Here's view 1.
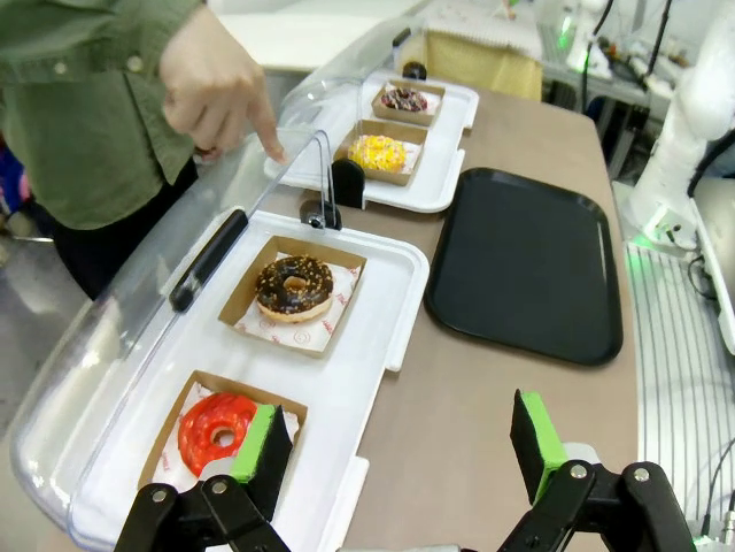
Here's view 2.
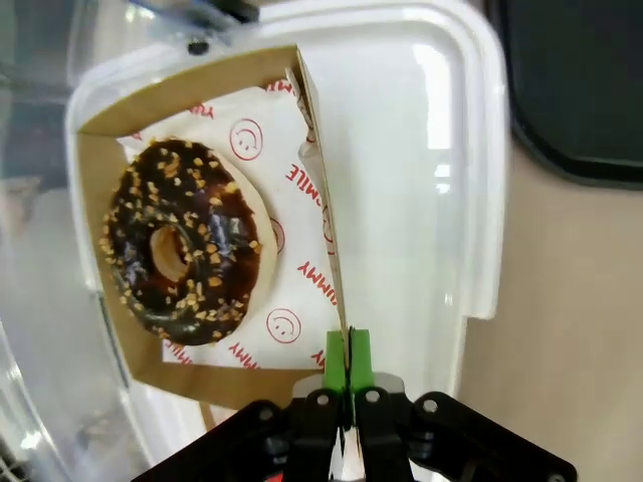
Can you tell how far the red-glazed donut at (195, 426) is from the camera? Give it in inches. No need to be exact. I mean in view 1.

~14 inches.

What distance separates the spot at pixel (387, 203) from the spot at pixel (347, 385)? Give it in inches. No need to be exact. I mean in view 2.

~5 inches.

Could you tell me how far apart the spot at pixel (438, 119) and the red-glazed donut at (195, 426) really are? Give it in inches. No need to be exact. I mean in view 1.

~28 inches.

